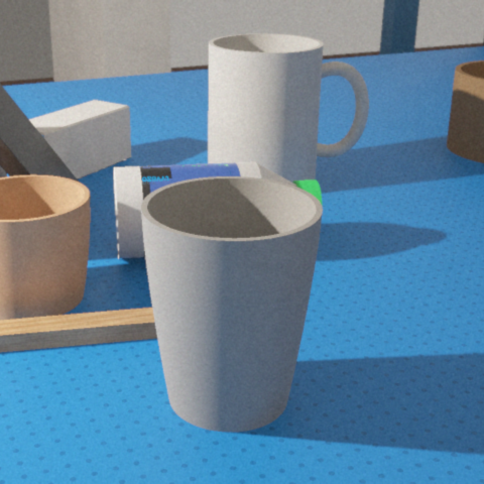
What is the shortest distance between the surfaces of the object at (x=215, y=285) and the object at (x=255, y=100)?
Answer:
220 mm
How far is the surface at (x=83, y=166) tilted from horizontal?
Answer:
90°
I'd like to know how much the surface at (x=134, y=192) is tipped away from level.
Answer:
44°
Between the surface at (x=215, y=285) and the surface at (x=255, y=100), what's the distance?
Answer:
291 mm
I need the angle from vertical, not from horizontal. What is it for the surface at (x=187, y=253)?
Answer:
3°
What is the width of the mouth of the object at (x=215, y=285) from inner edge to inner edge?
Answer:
68 mm
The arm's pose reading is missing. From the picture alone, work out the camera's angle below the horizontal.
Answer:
23°
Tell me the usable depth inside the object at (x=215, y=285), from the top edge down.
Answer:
85 mm
